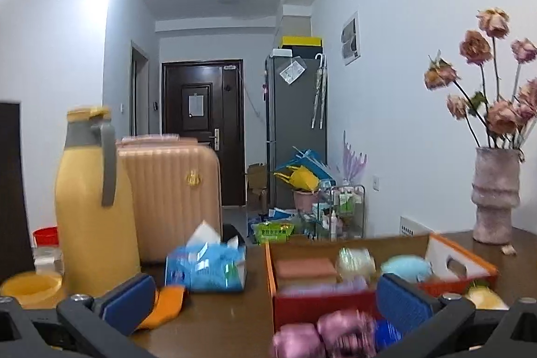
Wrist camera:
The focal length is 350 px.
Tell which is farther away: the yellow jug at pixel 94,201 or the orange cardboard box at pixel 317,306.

the yellow jug

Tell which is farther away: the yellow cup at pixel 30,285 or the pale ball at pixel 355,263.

the pale ball

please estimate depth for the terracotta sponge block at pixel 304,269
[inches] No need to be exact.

23 in

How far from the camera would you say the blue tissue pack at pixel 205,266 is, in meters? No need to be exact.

0.56 m

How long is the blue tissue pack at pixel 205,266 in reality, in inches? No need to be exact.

5 in

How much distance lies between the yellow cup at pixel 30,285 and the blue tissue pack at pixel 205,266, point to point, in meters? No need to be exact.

0.28 m

